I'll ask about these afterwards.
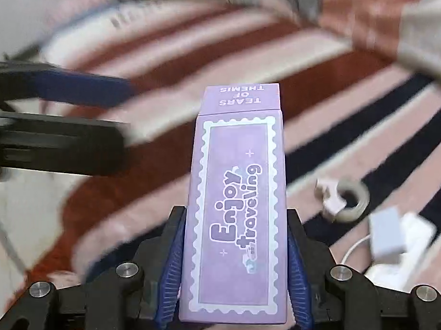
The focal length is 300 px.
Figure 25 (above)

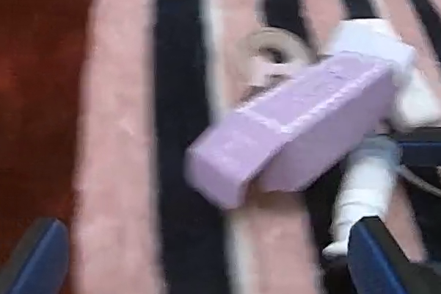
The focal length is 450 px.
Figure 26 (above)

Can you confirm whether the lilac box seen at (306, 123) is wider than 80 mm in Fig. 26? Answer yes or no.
no
